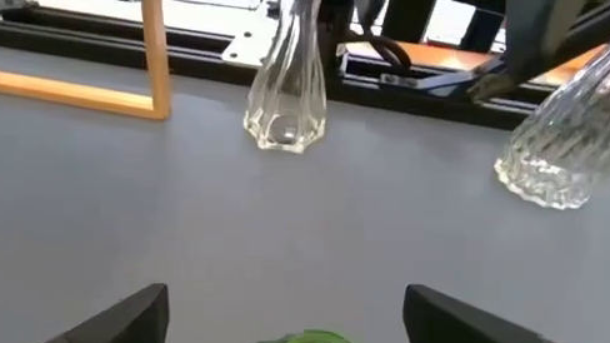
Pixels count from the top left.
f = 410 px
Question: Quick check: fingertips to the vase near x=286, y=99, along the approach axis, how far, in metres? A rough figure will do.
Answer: 0.23 metres

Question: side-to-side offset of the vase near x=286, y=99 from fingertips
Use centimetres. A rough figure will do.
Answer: Right 2 centimetres

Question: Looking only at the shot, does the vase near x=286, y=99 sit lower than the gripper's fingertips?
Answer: No

